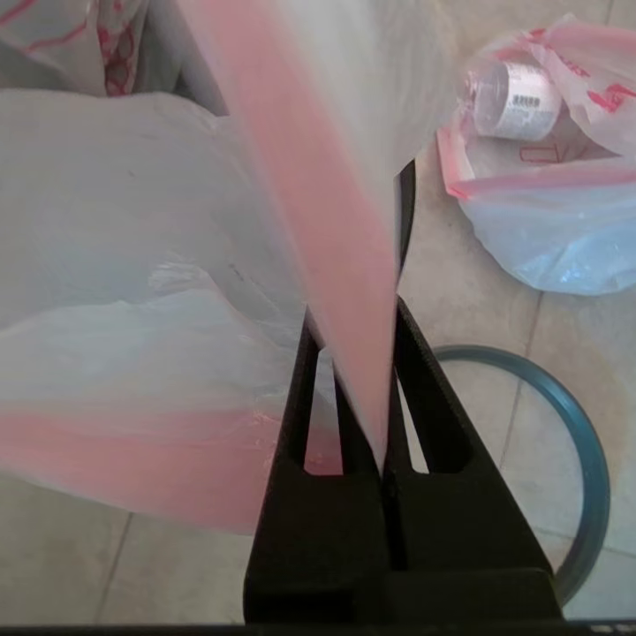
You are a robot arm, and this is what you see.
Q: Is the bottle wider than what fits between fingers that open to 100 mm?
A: Nope
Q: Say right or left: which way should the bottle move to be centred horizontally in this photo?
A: left
